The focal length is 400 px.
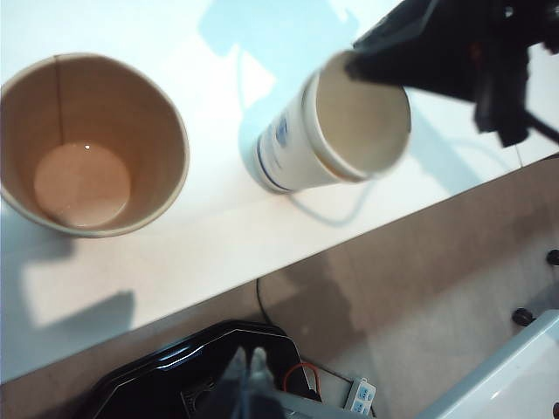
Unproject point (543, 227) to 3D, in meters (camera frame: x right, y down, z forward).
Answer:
(1.215, 0.080, 1.886)

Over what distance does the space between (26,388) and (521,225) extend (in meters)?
1.891

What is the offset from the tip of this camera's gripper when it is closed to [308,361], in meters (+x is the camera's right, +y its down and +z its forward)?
(0.072, 0.401, 1.057)

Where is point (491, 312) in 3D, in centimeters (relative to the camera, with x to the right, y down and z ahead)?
(82.4, 41.4, 160.9)

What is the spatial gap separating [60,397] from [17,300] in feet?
2.602

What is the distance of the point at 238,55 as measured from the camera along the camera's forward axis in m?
0.303

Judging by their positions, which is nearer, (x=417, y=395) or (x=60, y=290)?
(x=60, y=290)

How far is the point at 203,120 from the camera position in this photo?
28.1 cm

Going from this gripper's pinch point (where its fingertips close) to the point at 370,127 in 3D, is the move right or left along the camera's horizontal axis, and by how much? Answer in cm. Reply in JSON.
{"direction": "right", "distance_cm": 5.9}

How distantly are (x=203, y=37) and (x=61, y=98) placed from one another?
140 mm

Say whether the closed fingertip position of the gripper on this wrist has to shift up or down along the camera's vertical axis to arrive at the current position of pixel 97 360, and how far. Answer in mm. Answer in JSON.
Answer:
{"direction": "down", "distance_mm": 297}

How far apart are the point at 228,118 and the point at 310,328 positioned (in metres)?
0.985

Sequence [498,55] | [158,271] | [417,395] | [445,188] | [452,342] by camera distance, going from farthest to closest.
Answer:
1. [452,342]
2. [417,395]
3. [445,188]
4. [158,271]
5. [498,55]

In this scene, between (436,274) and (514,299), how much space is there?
0.488 m

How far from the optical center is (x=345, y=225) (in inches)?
13.03

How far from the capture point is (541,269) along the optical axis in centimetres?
183.1

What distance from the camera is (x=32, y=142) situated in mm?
196

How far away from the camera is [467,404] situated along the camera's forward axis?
39.1 cm

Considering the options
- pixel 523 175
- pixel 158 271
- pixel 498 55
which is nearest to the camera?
pixel 498 55

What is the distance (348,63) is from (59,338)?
222 mm

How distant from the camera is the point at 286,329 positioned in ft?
3.725

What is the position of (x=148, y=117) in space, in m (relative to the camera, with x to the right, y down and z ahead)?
(-0.066, -0.044, 0.189)

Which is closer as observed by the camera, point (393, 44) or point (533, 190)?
point (393, 44)

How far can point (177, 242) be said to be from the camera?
0.261m

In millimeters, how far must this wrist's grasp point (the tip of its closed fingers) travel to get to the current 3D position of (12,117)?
138

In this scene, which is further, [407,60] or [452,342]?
[452,342]

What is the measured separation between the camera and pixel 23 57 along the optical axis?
232 millimetres
